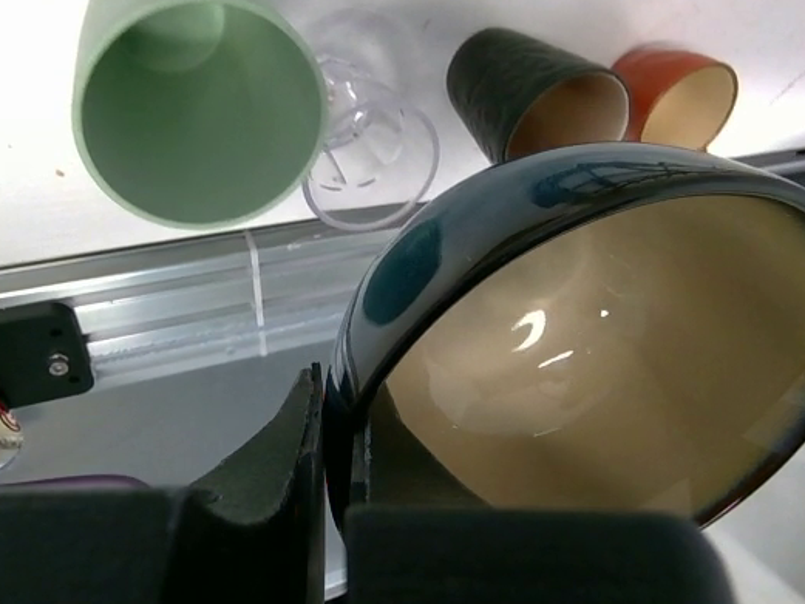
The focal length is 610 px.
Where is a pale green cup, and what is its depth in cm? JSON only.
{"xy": [201, 99], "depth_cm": 25.5}
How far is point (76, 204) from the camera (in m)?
0.300
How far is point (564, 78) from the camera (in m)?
0.259
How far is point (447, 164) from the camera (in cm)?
37.0
